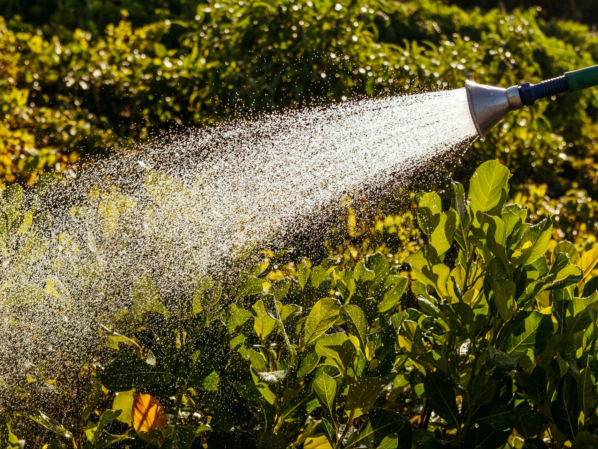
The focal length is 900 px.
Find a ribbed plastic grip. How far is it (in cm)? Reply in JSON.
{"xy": [542, 90], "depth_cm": 127.9}
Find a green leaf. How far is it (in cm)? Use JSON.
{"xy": [131, 373], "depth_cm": 108.7}
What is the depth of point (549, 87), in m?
1.278
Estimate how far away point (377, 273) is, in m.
1.263
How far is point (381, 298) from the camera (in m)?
1.254
